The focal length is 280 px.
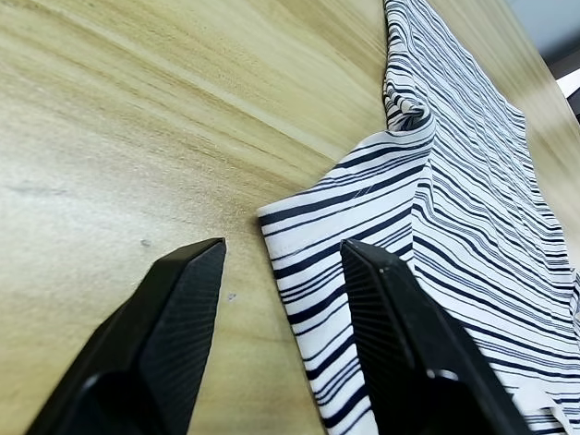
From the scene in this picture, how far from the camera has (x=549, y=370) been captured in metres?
0.219

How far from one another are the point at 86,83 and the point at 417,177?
17.3 centimetres

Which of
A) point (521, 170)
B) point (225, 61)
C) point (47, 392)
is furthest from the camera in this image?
point (521, 170)

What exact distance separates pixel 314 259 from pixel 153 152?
0.241ft

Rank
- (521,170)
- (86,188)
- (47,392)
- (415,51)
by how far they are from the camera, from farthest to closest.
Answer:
(521,170)
(415,51)
(86,188)
(47,392)

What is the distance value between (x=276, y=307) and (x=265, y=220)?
3.5 cm

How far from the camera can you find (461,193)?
21.5cm

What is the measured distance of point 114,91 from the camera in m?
0.096

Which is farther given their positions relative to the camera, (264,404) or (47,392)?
(264,404)

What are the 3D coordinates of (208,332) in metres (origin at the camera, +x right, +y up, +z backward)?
(-0.026, -0.037, -0.089)

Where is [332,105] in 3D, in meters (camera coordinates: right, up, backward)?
(0.023, 0.062, -0.159)

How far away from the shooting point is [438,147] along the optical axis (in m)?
0.213

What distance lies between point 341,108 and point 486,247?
15.7 cm

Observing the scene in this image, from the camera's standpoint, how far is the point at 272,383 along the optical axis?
99 mm

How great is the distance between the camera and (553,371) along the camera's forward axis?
223mm

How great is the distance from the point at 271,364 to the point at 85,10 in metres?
0.140

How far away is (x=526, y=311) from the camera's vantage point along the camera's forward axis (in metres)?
0.225

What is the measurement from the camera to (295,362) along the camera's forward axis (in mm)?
106

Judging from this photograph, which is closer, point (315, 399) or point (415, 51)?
point (315, 399)

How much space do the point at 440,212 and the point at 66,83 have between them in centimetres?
19.9

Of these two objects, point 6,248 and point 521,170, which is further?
point 521,170

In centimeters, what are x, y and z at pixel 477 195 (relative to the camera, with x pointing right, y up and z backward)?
(15.5, 1.8, -23.3)

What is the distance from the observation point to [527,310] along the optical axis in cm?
22.7
